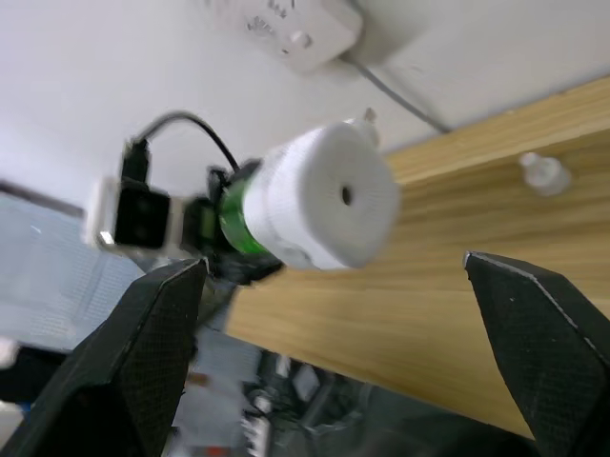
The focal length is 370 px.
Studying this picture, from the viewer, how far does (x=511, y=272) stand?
80 mm

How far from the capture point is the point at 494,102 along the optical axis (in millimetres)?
399

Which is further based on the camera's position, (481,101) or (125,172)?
(481,101)

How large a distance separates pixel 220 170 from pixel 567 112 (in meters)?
0.306

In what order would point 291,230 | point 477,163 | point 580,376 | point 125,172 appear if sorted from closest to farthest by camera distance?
point 580,376
point 291,230
point 125,172
point 477,163

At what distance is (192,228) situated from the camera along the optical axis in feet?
0.777

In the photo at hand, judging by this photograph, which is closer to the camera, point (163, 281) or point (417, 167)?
point (163, 281)

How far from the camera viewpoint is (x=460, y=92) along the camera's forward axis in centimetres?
39.7

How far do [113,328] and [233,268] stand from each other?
0.175 m

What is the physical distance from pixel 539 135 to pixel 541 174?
6.3 cm

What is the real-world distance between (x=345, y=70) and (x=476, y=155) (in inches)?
6.51

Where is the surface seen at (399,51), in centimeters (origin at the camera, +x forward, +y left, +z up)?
(36.0, -9.3, 17.1)

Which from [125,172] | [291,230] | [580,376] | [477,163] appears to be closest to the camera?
[580,376]

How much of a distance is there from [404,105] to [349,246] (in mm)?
356

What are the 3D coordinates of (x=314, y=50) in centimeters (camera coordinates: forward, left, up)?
(33.4, -0.8, 15.9)

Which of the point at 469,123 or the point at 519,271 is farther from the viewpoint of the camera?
the point at 469,123

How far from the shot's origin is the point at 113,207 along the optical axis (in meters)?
0.215

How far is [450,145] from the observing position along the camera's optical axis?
1.382ft

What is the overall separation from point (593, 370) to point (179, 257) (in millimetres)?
218

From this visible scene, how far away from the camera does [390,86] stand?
41.0cm

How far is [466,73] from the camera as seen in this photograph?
0.371 meters

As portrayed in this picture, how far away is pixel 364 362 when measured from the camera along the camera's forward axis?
0.407m

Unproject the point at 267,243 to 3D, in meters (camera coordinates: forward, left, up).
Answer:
(0.145, 0.014, -0.006)
